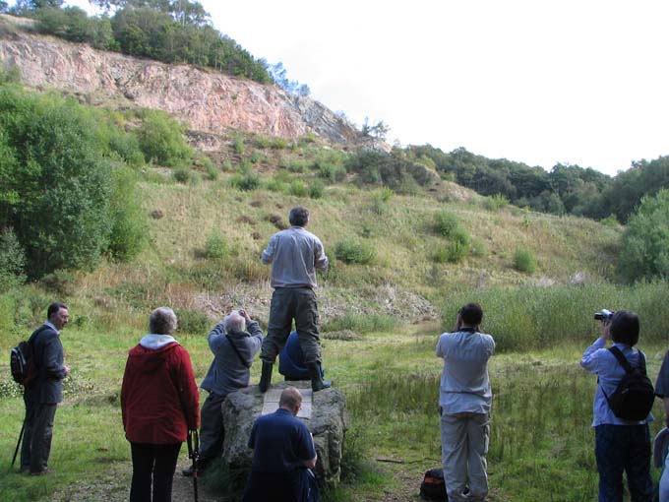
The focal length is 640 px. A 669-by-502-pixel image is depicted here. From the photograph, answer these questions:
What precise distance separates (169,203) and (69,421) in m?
27.2

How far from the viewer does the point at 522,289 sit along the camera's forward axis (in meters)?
21.5

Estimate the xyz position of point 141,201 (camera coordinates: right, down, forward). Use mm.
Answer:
(-10170, -2614, 33406)

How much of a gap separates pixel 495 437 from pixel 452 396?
2.93 m

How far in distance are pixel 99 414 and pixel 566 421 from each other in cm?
723

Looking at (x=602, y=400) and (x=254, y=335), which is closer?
(x=602, y=400)

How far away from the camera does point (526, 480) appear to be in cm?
682

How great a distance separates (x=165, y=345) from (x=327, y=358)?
38.4ft

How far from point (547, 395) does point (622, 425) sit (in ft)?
18.3

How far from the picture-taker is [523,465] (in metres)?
7.18

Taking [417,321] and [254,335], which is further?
[417,321]

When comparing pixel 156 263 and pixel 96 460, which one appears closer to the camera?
pixel 96 460

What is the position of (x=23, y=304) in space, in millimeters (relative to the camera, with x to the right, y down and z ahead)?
(-10175, 1752, 20750)

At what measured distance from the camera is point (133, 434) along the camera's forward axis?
4891mm

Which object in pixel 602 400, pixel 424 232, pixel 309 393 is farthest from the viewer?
pixel 424 232

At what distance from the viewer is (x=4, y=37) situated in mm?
63500

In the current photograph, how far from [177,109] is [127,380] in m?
68.4

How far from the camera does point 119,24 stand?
75.7 m

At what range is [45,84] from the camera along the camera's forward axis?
205ft

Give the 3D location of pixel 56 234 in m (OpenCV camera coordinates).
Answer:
(-11.04, -0.64, 25.22)

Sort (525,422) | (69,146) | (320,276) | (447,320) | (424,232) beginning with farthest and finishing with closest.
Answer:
(424,232), (320,276), (69,146), (447,320), (525,422)

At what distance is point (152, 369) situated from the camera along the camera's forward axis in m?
4.96

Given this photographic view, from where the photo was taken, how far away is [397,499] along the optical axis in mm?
6434
